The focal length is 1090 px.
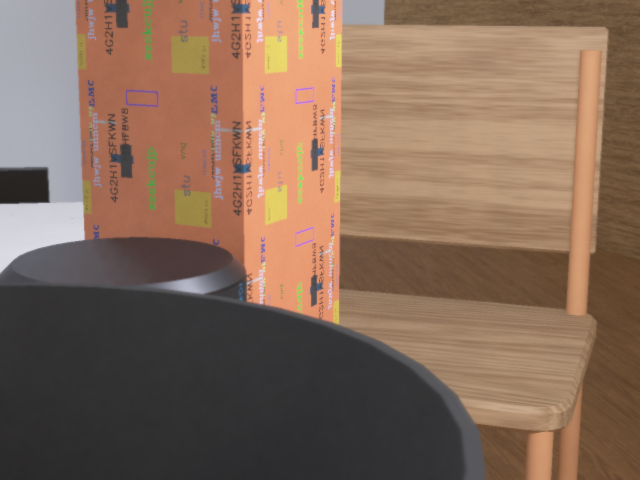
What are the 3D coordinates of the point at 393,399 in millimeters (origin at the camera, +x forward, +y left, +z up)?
(221, -15, -33)

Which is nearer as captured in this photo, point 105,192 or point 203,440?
point 203,440

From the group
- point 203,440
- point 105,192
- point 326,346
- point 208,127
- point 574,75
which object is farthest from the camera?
point 574,75

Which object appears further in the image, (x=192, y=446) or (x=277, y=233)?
(x=277, y=233)

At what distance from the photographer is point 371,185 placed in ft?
5.146

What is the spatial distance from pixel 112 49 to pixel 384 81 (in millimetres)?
1186

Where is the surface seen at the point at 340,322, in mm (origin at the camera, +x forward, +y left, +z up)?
(1456, -27, -111)

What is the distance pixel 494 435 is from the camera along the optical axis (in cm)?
228.0

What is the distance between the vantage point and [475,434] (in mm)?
180

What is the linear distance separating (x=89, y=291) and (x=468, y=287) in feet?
10.770

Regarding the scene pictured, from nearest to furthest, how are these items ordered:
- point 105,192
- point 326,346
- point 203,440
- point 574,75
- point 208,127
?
1. point 326,346
2. point 203,440
3. point 208,127
4. point 105,192
5. point 574,75

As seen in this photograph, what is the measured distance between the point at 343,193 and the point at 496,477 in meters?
0.776

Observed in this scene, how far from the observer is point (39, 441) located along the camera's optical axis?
0.932 ft

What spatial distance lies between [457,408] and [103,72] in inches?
8.80

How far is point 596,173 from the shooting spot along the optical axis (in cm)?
146.5

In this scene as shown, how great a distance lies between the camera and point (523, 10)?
4.398 meters

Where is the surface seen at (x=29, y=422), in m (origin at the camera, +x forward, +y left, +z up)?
(0.283, 0.076, -0.048)

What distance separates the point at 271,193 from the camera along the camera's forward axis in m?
0.370

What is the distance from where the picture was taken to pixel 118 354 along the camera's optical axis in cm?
27.7

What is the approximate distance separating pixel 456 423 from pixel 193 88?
7.86 inches

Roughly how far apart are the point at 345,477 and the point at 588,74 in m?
1.269

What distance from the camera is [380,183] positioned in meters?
1.564

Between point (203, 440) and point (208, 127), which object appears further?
point (208, 127)
